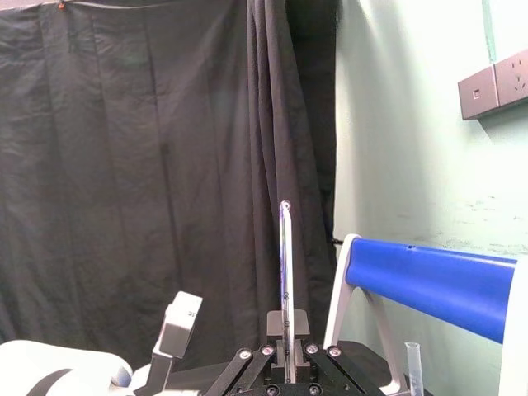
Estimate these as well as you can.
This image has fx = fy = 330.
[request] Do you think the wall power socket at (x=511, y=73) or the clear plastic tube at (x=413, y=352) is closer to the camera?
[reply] The clear plastic tube
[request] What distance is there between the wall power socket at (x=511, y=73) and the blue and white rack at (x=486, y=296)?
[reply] 20 inches
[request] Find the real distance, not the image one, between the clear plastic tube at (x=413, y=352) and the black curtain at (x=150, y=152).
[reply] 41 inches
